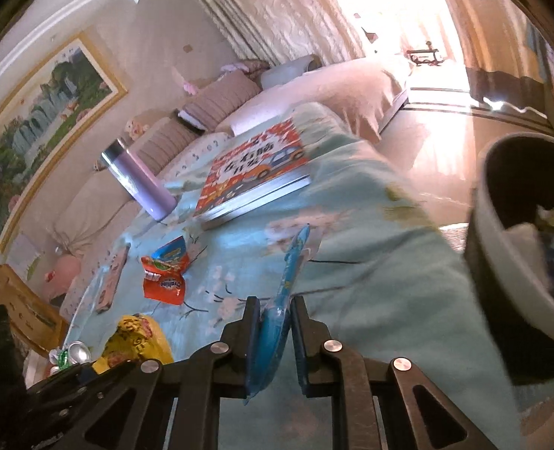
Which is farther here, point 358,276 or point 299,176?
point 299,176

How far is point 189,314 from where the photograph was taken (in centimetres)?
21.3

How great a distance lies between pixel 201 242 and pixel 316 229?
160mm

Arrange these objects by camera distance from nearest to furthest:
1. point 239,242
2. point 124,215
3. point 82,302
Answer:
point 239,242 < point 82,302 < point 124,215

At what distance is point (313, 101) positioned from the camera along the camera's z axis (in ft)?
3.093

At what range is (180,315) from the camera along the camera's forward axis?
0.720 feet

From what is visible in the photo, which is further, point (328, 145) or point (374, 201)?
point (328, 145)

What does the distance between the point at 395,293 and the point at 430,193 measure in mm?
815

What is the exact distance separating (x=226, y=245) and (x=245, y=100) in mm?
1980

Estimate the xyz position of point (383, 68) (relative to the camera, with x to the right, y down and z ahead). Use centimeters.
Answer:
(62.5, -93.5, 102.2)

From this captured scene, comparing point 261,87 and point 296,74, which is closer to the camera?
point 296,74

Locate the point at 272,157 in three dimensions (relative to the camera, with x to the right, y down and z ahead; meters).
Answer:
(-0.006, -0.089, 0.296)

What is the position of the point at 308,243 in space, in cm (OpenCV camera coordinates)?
(2.8, 1.6, 19.9)

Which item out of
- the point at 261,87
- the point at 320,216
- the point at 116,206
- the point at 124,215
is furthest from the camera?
the point at 261,87

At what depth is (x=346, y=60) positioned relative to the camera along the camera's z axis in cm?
153.0

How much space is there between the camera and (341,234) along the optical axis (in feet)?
0.614

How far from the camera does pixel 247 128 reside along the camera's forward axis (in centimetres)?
140.2

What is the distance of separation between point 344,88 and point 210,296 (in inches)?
42.32

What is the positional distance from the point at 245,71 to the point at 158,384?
8.178 ft

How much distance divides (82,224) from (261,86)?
208.5 cm

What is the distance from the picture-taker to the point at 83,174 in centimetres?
152.5

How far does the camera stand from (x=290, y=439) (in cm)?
9.3

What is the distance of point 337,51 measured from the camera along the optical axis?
1516mm
